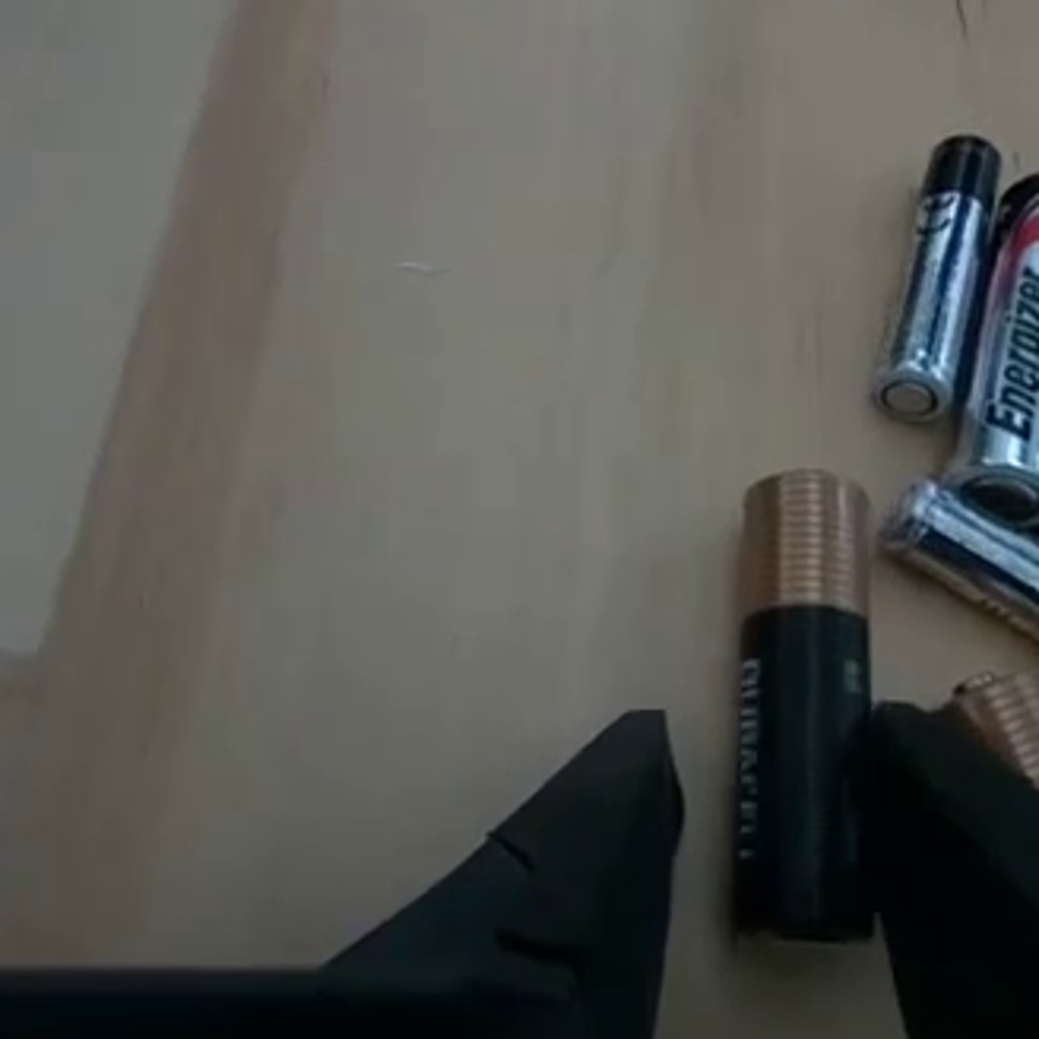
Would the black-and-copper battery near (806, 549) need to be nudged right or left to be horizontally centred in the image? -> left
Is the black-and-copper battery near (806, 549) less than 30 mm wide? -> Yes
